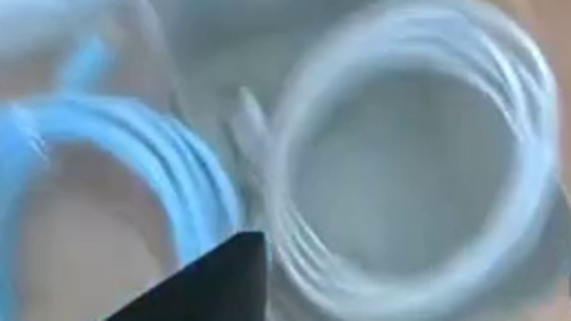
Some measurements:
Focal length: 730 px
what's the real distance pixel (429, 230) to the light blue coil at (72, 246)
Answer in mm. 175
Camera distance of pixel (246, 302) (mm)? 92
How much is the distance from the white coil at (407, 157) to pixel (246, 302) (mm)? 303
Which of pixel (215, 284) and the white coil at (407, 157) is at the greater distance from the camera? white coil at (407, 157)
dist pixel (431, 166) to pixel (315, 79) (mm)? 82
